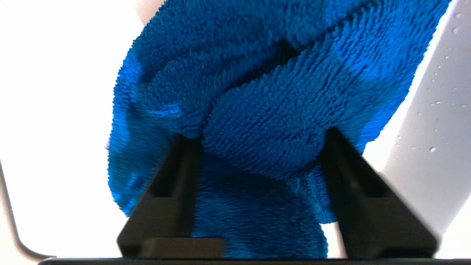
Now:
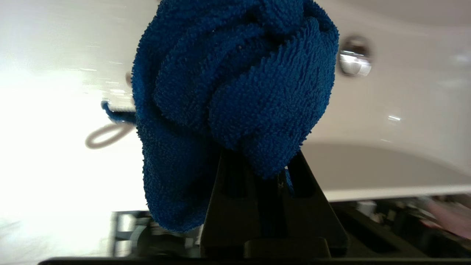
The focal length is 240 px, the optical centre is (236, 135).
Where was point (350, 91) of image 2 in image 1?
out of view
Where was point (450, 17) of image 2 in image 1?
out of view
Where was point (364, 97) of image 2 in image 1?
out of view
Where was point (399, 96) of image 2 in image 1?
out of view
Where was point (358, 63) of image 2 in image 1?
out of view
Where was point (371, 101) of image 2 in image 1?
out of view
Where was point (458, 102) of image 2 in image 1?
out of view
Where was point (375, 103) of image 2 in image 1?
out of view
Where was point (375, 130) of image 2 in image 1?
out of view
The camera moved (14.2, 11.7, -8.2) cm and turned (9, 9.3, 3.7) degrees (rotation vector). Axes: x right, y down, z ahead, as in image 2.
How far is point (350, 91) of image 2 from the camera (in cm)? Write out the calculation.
Same point in image 1: out of view, so can't triangulate
Depth by eye ≈ 46.1 cm
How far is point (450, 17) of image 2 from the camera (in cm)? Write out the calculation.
Same point in image 1: out of view, so can't triangulate
Depth by eye ≈ 44.8 cm
